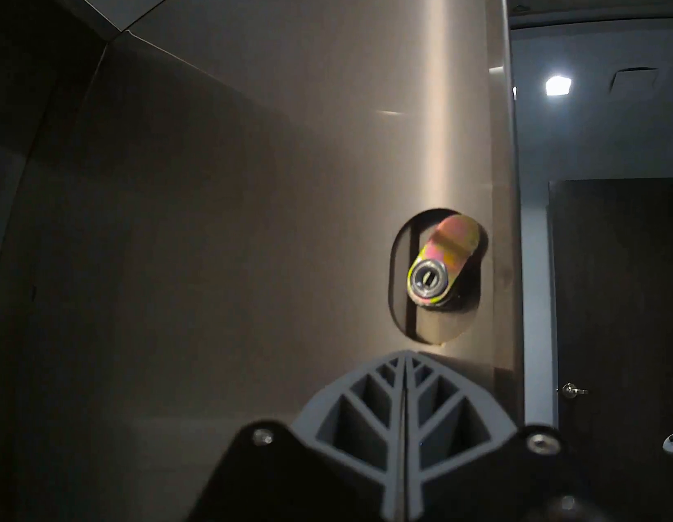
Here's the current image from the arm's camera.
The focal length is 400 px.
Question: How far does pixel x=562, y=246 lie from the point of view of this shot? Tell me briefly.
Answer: Approximately 2.5 m.

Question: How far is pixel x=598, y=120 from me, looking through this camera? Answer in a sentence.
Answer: It's roughly 2.2 m from the lens.

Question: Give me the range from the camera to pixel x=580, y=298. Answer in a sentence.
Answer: It's roughly 2.4 m from the lens.

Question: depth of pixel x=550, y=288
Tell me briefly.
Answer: Looks like 2.5 m.

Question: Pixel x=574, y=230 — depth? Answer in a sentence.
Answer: It's roughly 2.5 m from the lens.

